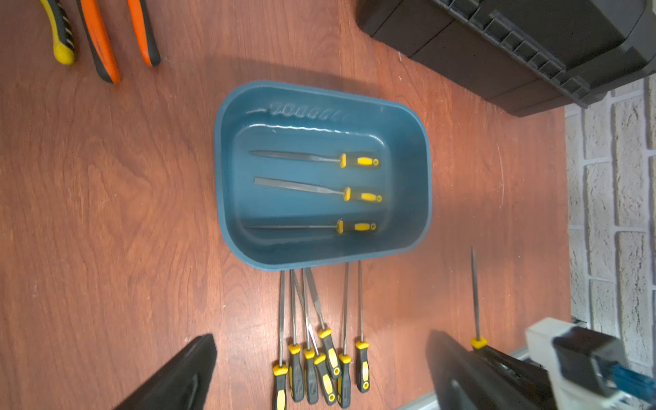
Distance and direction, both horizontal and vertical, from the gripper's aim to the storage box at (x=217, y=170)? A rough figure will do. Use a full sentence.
Lining up the fingers on the storage box at (x=217, y=170) means moving them 92 millimeters to the left and 26 millimeters up.
